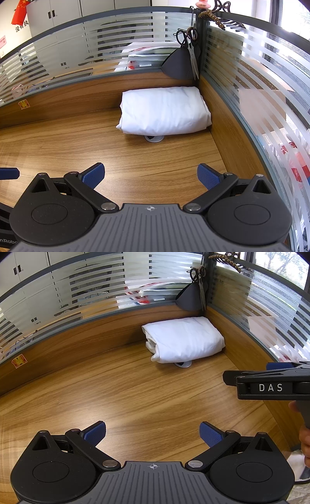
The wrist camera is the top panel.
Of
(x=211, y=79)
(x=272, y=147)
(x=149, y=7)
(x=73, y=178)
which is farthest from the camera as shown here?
(x=211, y=79)

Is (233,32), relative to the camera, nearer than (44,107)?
Yes

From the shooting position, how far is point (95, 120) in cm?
46.5

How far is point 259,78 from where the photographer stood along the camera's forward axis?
189 mm

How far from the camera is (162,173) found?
0.33m

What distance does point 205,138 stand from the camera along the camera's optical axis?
39.1 cm

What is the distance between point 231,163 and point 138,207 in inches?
12.22

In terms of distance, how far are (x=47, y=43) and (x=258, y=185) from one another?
547 millimetres

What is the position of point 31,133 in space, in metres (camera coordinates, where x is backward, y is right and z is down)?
(-0.448, -0.494, 0.002)

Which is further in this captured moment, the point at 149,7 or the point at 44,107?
the point at 44,107

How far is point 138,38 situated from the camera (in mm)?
350

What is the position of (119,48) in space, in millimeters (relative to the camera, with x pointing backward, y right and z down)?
(-363, -94, -245)

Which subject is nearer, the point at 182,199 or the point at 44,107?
the point at 182,199

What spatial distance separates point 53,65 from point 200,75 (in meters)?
0.48

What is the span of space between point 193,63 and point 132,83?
201mm

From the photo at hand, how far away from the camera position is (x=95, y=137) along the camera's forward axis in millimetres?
417

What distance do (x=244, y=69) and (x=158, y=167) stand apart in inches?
11.41

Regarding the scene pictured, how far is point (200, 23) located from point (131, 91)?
293 millimetres

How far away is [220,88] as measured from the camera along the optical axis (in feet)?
1.08

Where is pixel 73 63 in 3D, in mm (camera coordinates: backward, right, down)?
(-372, -246, -217)

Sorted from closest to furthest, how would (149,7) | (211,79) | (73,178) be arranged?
(73,178)
(149,7)
(211,79)

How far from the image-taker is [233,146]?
292mm

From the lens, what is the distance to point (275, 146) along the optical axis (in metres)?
0.17
